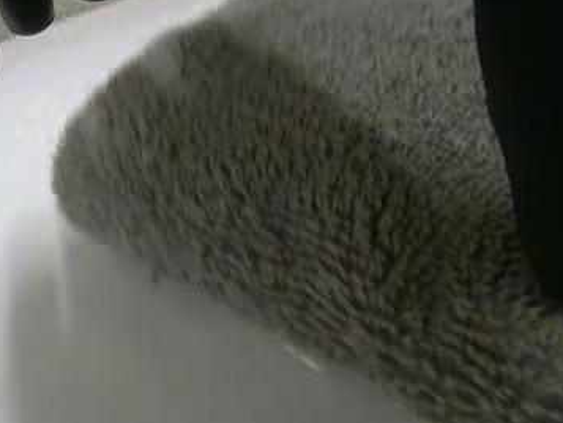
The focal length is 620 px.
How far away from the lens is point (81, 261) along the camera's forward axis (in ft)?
1.10

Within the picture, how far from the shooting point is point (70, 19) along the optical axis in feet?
2.00

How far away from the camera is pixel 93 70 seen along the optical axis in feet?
1.66

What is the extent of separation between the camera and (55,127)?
0.44 m

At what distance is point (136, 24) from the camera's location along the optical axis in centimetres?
56.7
